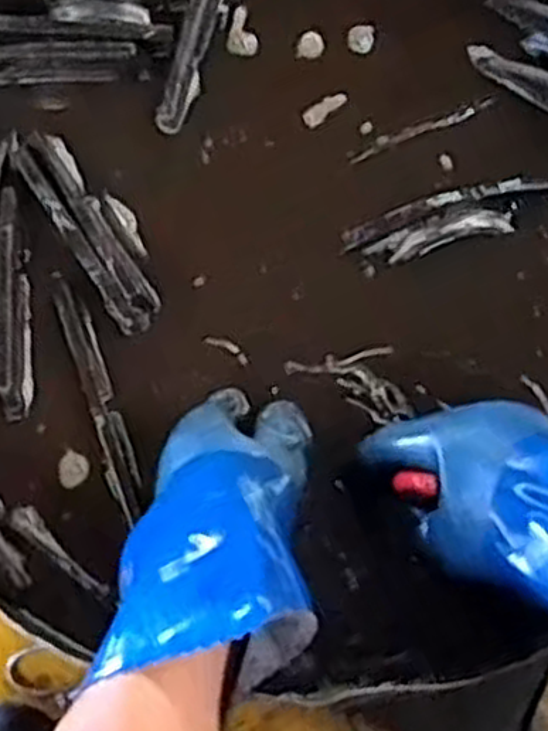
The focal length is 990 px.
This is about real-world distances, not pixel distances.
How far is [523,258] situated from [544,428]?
0.468 feet

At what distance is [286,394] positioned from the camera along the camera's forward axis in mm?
581

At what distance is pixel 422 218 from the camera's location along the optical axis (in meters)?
0.598

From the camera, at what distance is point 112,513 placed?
1.846ft

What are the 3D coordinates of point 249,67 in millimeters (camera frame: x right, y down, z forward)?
(-16, -197, 642)

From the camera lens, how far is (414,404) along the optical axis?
57.6 centimetres

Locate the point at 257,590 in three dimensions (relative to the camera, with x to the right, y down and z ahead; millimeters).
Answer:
(-7, 90, 409)

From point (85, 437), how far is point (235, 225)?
0.514 feet

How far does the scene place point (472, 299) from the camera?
592 millimetres

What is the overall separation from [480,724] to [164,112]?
0.569 m

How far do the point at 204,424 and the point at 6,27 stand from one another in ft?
0.939

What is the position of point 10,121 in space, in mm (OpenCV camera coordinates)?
(-170, -159, 635)

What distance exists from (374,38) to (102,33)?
17.7 cm

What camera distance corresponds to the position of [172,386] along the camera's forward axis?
22.99 inches

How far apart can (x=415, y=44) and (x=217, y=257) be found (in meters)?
0.195

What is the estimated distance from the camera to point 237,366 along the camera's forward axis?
23.15 inches

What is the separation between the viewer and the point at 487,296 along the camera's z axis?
59.2 centimetres

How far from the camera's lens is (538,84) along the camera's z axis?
0.619m
